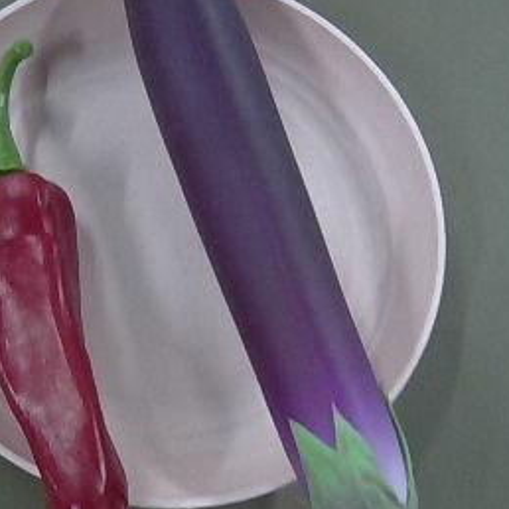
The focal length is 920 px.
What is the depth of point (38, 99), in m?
0.34
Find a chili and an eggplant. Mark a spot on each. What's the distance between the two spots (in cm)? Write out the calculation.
Chili: pixel (38, 360), depth ≈ 30.1 cm
Eggplant: pixel (259, 261), depth ≈ 29.4 cm
Gap in the image plane ≈ 7.9 cm
Depth gap = 30.1 − 29.4 = 0.7 cm
Straight-line distance = √(gap in the image plane² + depth gap²) = √(7.9² + 0.7²) = 7.9 cm
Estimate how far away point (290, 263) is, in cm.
29.3
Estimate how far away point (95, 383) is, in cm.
33.8
